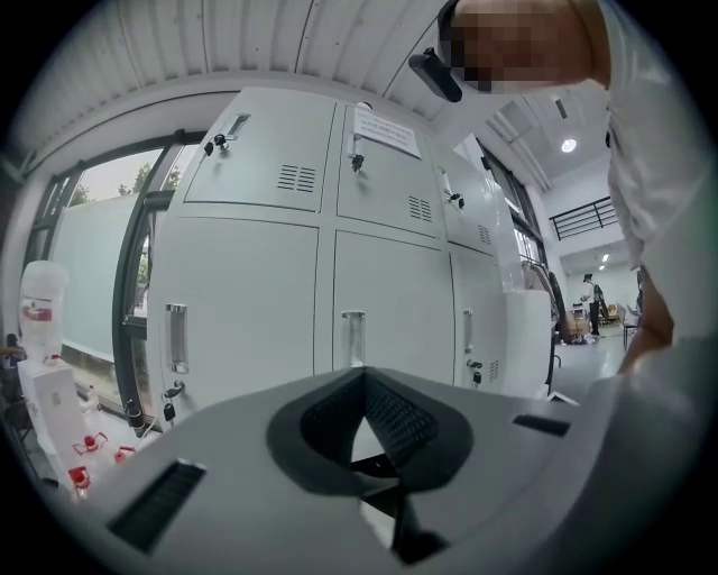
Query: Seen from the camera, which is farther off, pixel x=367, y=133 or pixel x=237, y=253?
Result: pixel x=367, y=133
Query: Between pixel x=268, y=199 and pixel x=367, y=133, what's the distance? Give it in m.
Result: 0.335
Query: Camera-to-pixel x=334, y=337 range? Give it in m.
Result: 0.268
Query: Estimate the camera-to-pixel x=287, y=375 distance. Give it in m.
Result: 0.232
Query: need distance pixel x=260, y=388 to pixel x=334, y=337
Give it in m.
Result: 0.142
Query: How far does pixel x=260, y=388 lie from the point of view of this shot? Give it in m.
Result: 0.213
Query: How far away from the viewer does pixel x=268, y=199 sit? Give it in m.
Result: 0.260
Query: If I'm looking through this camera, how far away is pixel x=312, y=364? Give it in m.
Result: 0.248
